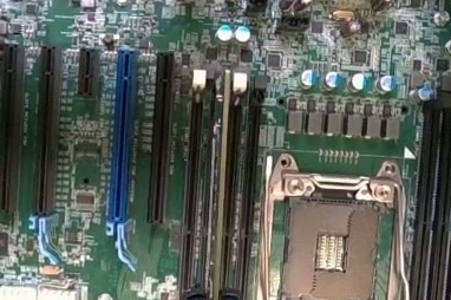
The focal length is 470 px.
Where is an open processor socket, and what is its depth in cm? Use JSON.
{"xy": [334, 241], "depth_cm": 25.0}
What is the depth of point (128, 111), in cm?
24.2
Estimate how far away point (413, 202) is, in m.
0.250
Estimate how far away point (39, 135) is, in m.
0.247
